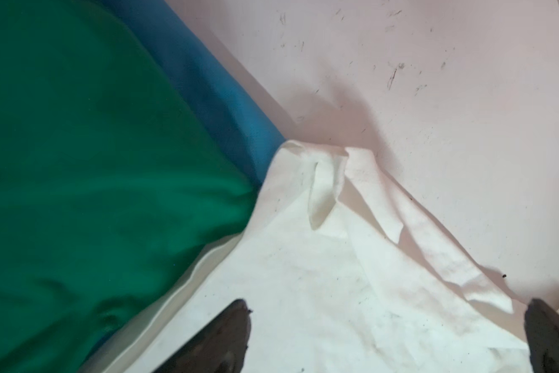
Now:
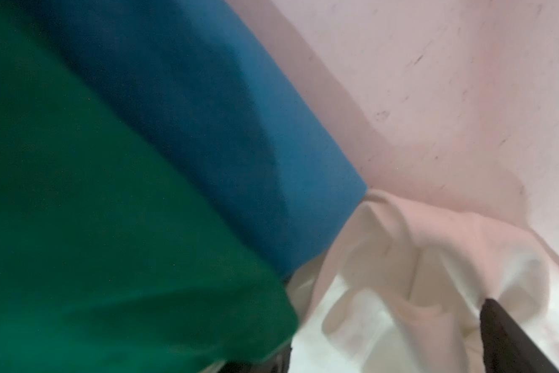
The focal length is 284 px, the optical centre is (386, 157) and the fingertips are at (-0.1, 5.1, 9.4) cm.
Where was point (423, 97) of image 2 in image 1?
[320, 109]
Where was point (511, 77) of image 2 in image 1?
[364, 99]
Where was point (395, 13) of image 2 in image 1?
[304, 70]
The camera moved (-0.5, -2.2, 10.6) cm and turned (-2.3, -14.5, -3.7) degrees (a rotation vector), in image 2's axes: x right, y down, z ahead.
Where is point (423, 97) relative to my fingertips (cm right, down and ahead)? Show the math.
Same point in image 1: (320, 109)
Lens distortion: small
Corrected for the turn = (320, 109) rotated by (2.3, 14.5, 3.7) degrees = (396, 97)
Shift in x = 396 - 423 = -27 px
Pixels from centre = 396 - 386 = 10 px
Depth = (focal length * move right - pixels from centre * move ahead) / shift = (284 * (-0.5) - 10 * 10.6) / (-27) = (-142 - 106) / (-27) = -248 / (-27) = 9.2 cm
Right of the camera = (x - centre x) * depth / focal length = (423 - 386) * 9.2 / 284 = 1.2 cm
Down from the camera = (y - centre y) * depth / focal length = (97 - 157) * 9.2 / 284 = -1.9 cm
Offset = (right, down, depth) - fingertips = (1.2, -1.9, 9.2) - (-0.1, 5.1, 9.4) = (1.3, -7.0, -0.2) cm
Is that point where the fingertips would close? no
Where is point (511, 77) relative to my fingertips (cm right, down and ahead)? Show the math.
Same point in image 1: (364, 99)
Lens distortion: small
Corrected for the turn = (364, 99) rotated by (2.3, 14.5, 3.7) degrees = (441, 87)
Shift in x = 441 - 511 = -70 px
Pixels from centre = 441 - 386 = 55 px
Depth = (focal length * move right - pixels from centre * move ahead) / shift = (284 * (-0.5) - 55 * 10.6) / (-70) = (-142 - 583) / (-70) = -725 / (-70) = 10.4 cm
Right of the camera ≈ 4.6 cm
Down from the camera ≈ -2.7 cm
Offset = (right, down, depth) - fingertips = (4.6, -2.7, 10.4) - (-0.1, 5.1, 9.4) = (4.7, -7.8, 1.0) cm
Is that point where the fingertips would close? no
